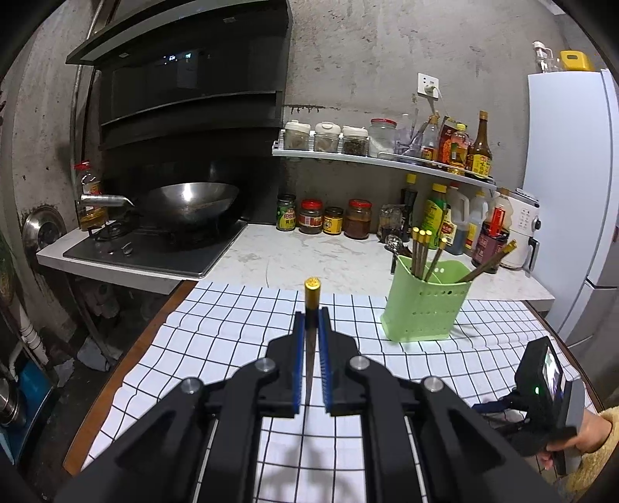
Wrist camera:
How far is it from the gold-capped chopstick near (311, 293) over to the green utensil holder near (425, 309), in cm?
31.9 cm.
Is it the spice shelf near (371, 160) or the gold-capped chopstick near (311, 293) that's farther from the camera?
The spice shelf.
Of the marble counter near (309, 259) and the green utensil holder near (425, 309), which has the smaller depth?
The green utensil holder.
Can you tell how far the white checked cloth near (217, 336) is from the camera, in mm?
364 mm.
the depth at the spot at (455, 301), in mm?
354 mm.
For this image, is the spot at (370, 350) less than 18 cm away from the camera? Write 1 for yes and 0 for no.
0
